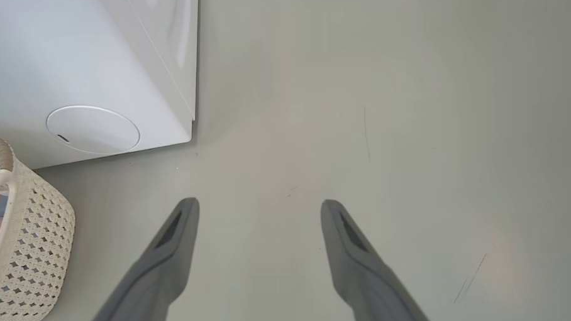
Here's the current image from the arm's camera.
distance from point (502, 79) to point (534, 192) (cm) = 15.8
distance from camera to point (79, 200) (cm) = 40.8
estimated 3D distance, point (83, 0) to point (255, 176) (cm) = 25.6
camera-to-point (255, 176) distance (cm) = 39.6
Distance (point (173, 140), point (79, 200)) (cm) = 16.5
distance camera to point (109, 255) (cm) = 36.6
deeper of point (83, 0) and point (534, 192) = point (534, 192)
